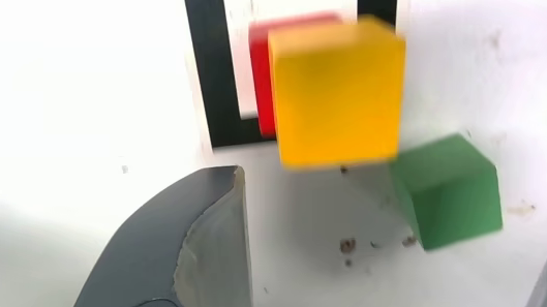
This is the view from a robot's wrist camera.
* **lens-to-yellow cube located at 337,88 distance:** 12.3 centimetres
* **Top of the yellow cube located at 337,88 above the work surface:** 8.5 centimetres
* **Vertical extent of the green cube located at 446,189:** 4.4 centimetres
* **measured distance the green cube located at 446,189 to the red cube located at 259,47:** 10.9 centimetres
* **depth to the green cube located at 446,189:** 18.9 centimetres
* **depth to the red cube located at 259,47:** 15.9 centimetres
